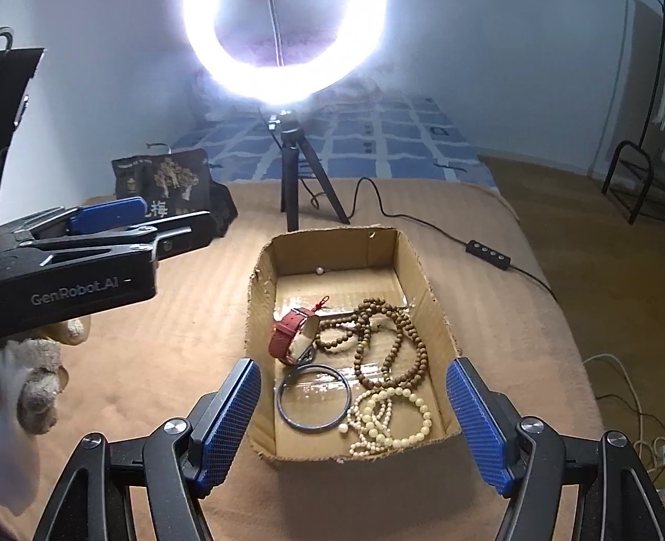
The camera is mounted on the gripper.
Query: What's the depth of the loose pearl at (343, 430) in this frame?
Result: 252mm, roughly.
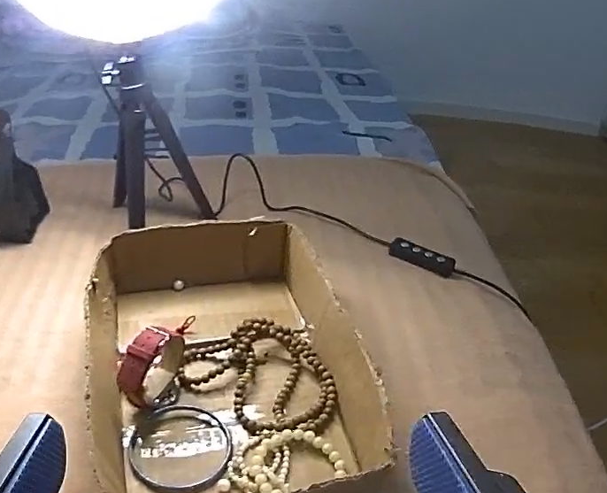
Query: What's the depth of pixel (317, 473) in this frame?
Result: 331mm, roughly.
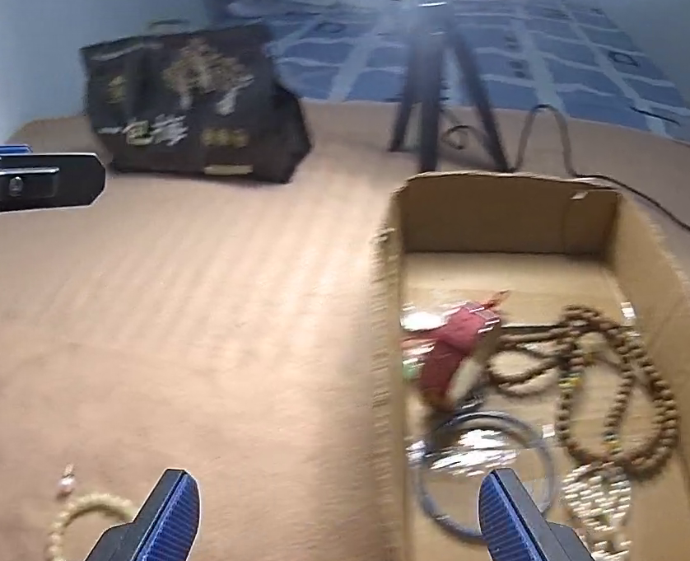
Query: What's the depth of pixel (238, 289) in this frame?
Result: 353mm, roughly.
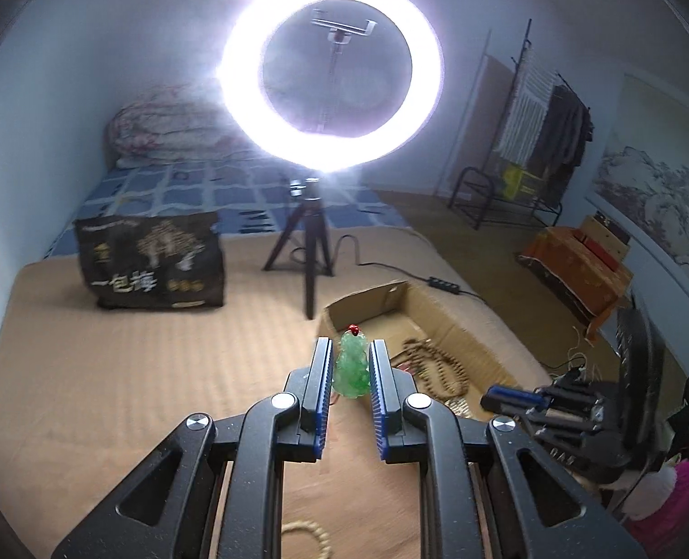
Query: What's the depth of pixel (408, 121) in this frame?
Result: 311mm, roughly.
